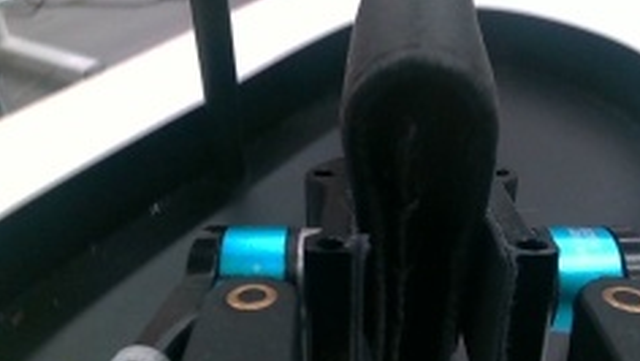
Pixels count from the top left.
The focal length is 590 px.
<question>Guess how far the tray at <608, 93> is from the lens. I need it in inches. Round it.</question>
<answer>10</answer>
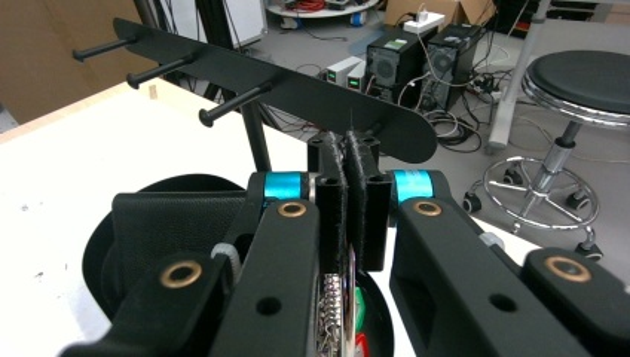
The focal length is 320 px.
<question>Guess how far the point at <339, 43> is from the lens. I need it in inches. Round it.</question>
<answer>93</answer>
